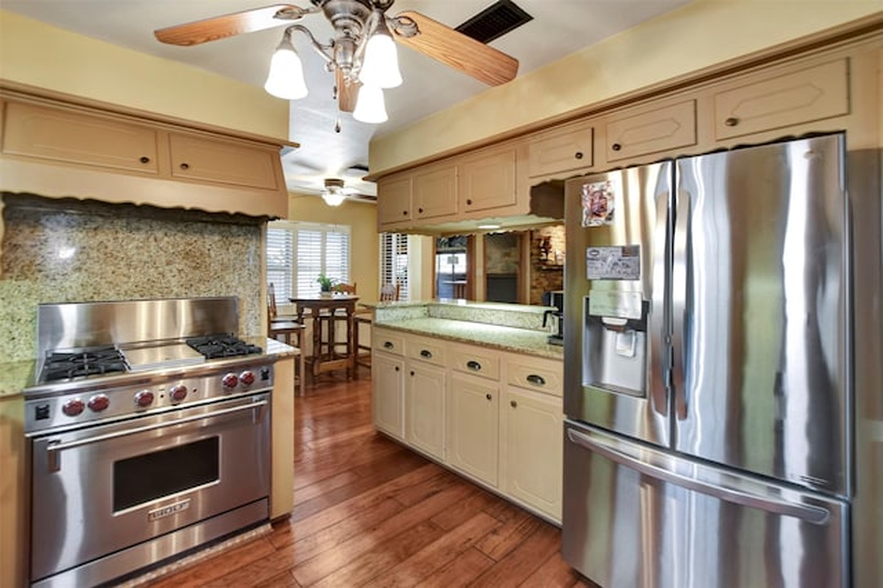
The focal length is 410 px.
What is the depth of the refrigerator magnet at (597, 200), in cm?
172.6
